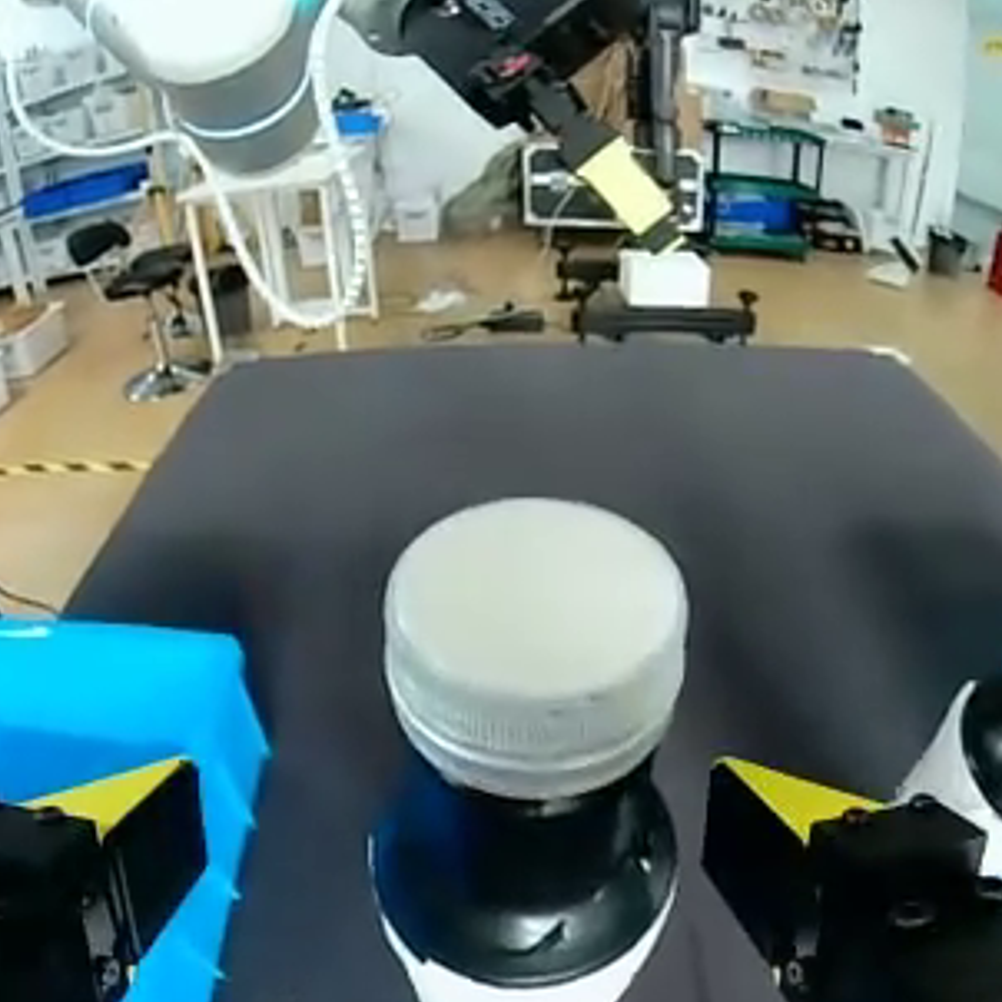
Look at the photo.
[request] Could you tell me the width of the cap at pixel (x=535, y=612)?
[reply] Best guess: 1.5 inches.
